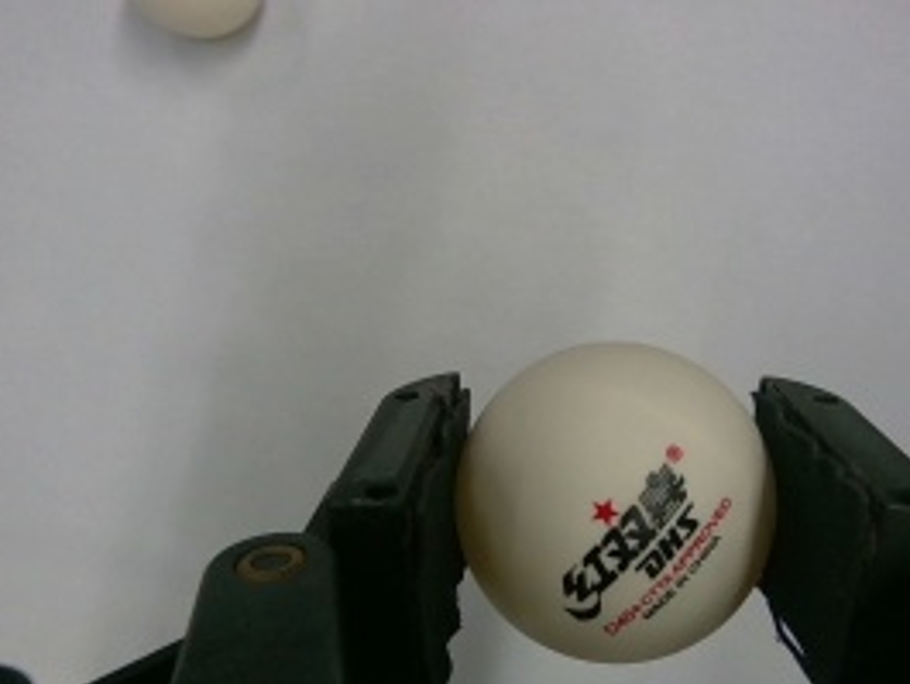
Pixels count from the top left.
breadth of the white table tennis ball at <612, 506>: 0.03 m
